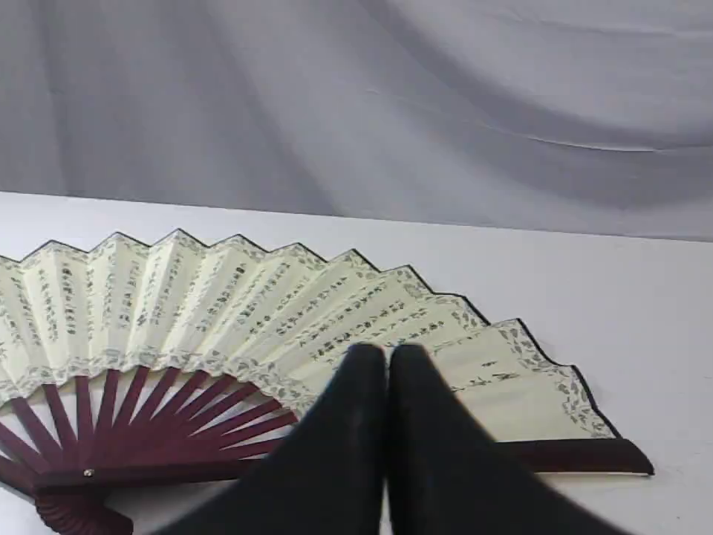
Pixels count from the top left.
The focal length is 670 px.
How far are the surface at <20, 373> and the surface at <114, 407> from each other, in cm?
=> Estimated: 8.1 cm.
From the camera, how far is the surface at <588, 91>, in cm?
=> Roughly 144.2 cm.
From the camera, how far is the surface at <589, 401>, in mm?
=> 451 mm from the camera.
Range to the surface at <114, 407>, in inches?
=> 16.6 in or so.
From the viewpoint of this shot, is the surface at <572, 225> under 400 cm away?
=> yes
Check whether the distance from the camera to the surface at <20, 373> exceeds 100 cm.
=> no
